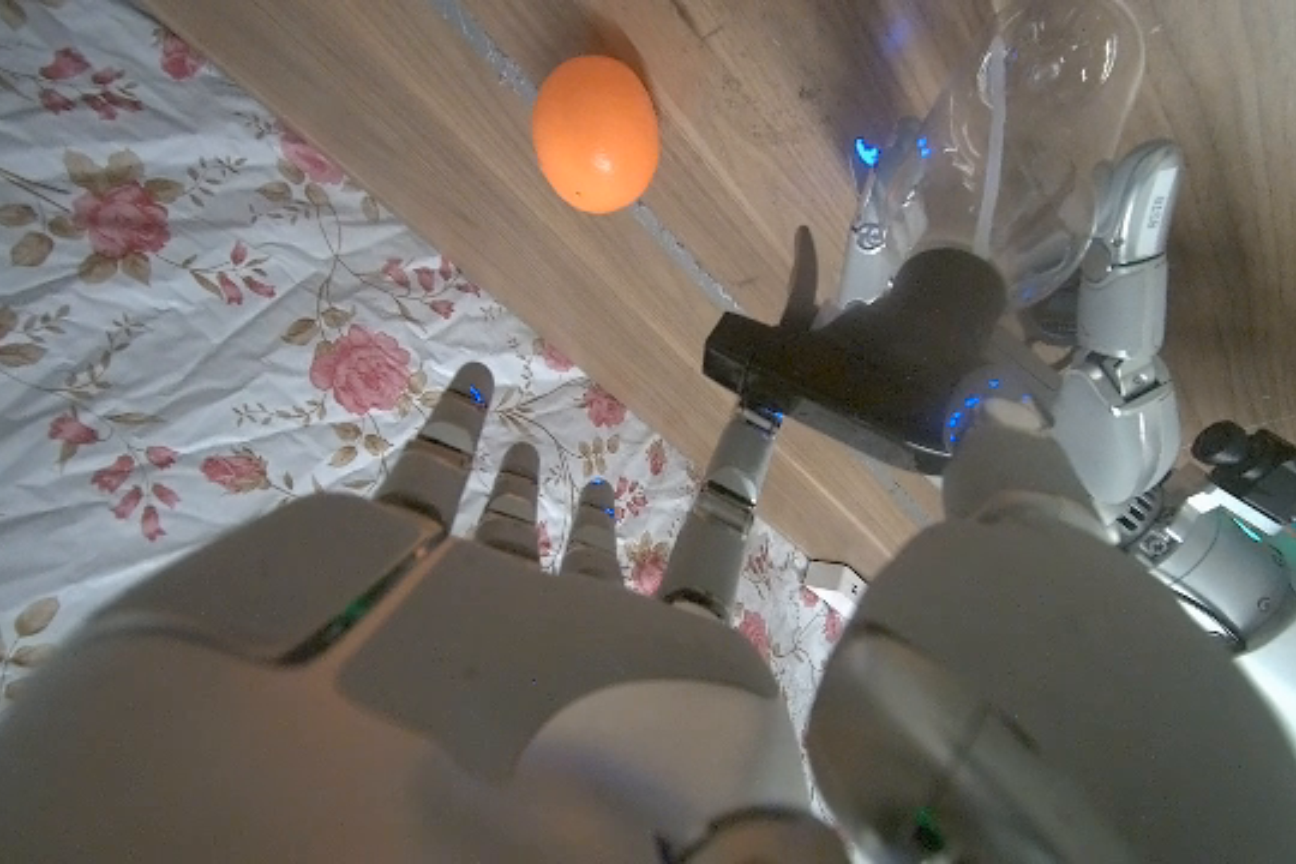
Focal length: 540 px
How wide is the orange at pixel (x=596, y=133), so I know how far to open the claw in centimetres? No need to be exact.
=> 7 cm
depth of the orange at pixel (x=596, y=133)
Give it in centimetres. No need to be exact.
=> The depth is 28 cm.
